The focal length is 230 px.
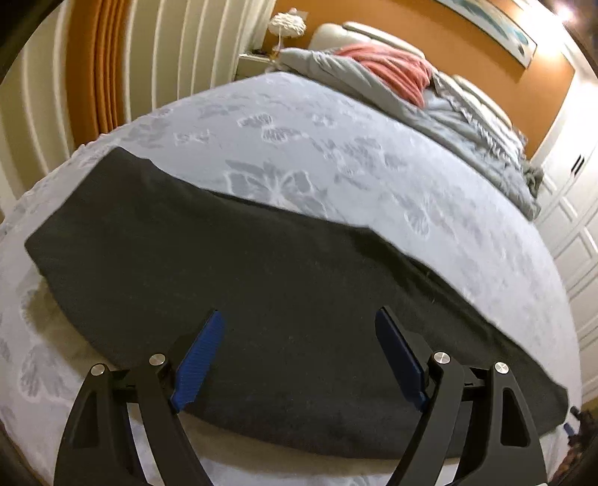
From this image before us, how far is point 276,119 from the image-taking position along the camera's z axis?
0.414 metres

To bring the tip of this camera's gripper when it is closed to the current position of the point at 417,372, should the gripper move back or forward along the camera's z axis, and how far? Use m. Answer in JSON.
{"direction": "back", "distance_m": 0.065}

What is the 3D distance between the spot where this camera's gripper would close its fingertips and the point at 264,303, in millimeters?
55

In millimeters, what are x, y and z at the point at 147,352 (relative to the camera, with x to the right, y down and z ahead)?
(-105, 70, 124)

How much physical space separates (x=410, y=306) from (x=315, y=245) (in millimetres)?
120

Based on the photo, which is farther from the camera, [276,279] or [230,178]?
[230,178]

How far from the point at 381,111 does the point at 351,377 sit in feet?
3.262

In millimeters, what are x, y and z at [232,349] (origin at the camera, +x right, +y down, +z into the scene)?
(-47, 69, 148)

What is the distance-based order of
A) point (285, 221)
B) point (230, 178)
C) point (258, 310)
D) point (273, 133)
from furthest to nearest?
point (273, 133) → point (230, 178) → point (285, 221) → point (258, 310)

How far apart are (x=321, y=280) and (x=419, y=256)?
0.530ft

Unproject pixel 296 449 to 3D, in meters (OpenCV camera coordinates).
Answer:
(-0.002, 0.140, 0.119)

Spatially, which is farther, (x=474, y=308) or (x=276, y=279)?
(x=474, y=308)

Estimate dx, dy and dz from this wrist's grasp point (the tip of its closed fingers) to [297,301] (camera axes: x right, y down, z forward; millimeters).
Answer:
(-1, 6, 58)

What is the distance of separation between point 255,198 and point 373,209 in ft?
0.536

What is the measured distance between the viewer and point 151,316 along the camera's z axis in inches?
5.53

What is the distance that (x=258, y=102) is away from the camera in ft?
1.510

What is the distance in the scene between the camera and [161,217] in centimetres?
19.3

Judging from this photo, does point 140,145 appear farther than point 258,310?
Yes

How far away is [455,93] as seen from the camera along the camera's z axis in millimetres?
878

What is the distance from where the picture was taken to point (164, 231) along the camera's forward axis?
186mm

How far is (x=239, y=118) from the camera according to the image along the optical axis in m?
0.380

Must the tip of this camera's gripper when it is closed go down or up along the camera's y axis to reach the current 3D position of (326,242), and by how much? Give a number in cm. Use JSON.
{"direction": "up", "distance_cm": 4.4}

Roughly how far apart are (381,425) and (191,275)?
196mm

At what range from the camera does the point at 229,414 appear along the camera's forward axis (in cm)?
12.2

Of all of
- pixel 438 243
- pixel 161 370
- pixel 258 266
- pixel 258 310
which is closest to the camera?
pixel 161 370

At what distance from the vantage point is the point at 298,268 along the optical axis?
207 millimetres

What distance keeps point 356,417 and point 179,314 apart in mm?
155
